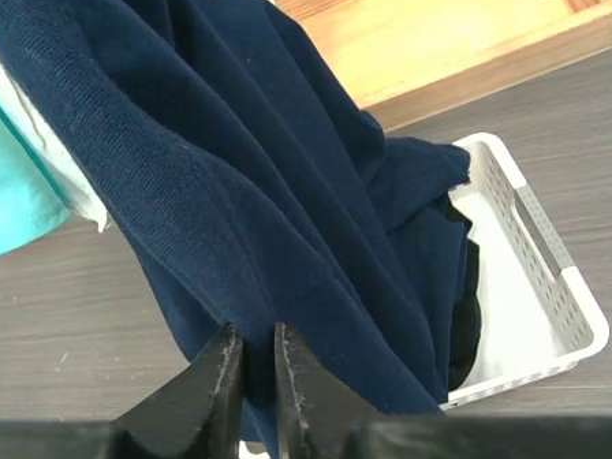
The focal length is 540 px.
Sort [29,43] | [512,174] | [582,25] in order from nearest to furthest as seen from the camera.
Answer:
[29,43] → [512,174] → [582,25]

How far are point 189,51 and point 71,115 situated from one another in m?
0.108

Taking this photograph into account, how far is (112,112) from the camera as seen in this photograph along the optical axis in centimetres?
12.1

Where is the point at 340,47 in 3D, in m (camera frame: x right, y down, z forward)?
(0.043, -0.227, 0.695)

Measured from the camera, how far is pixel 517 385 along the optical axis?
0.451 metres

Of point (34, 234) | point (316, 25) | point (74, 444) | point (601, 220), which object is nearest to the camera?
point (74, 444)

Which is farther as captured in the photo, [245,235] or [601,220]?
[601,220]

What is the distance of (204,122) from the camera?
164 mm

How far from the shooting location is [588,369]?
17.77 inches

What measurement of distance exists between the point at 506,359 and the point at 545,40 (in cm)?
31.5

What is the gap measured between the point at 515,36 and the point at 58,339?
24.21 inches

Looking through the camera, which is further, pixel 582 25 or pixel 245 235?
pixel 582 25

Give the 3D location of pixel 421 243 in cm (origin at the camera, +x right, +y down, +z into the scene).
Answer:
(8.6, 1.1, 41.1)

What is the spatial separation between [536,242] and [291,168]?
29.1cm

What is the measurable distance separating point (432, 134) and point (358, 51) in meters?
0.159

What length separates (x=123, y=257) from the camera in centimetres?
66.1

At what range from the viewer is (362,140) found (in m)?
0.379

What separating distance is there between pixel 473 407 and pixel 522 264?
0.137m

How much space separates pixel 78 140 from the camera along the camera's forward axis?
0.121 metres

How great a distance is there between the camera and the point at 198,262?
0.417 feet

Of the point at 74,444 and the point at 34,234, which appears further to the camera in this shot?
the point at 34,234

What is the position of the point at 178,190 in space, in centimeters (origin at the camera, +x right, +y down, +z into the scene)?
(-3.0, -0.9, 12.5)

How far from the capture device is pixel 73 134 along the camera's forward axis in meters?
0.121
